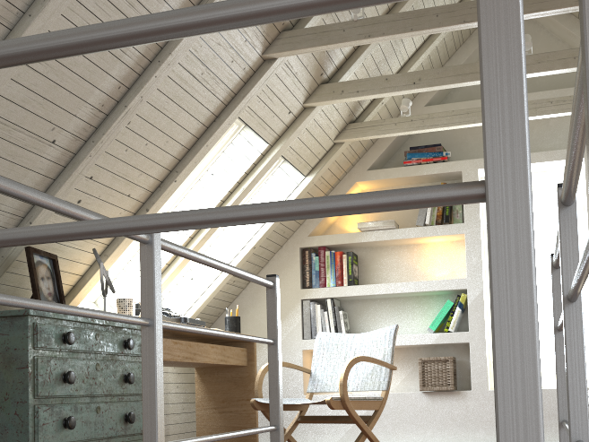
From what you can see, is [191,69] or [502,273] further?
[191,69]

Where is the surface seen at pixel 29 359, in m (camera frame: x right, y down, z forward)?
(-0.84, 0.44, 2.47)

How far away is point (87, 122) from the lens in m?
2.88

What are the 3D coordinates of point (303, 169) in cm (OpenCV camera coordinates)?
(5, -28, 451)

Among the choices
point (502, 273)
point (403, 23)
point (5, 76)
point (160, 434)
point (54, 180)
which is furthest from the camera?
point (403, 23)

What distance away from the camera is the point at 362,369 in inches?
150

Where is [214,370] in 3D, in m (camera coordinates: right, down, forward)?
(-0.47, 0.87, 4.54)

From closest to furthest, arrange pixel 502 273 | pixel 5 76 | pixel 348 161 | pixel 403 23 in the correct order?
pixel 502 273 < pixel 5 76 < pixel 403 23 < pixel 348 161

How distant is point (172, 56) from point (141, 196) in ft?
2.46

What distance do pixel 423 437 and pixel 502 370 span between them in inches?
167

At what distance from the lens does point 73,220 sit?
10.5 feet

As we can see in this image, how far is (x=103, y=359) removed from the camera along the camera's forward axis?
289 cm

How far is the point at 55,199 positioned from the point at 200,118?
7.03 feet

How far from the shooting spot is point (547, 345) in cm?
482

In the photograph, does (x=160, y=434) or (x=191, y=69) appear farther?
(x=191, y=69)

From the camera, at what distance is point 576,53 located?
364cm

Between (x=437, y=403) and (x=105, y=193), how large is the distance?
242 centimetres

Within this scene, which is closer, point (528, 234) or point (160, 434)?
point (528, 234)

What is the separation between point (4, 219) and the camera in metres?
2.89

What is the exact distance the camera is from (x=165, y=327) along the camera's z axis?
1620mm

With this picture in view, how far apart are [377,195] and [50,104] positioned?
227 centimetres

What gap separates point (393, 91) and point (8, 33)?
1.96 meters

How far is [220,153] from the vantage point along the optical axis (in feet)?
13.3
